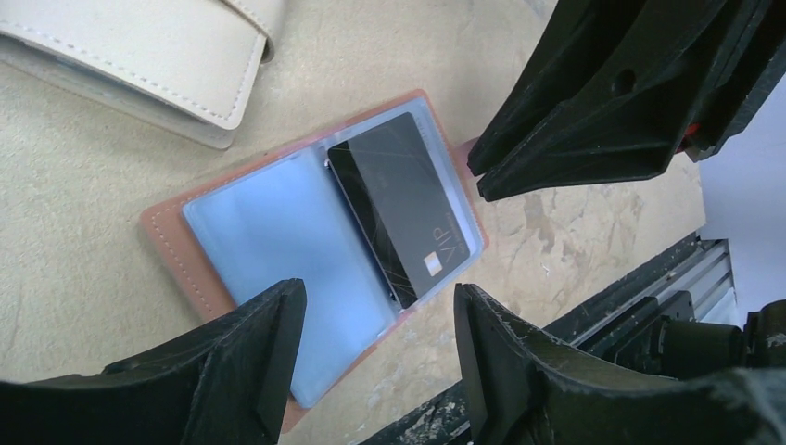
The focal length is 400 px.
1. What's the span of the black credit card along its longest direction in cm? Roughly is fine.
Roughly 8 centimetres.
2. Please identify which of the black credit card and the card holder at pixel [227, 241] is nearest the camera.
The card holder.
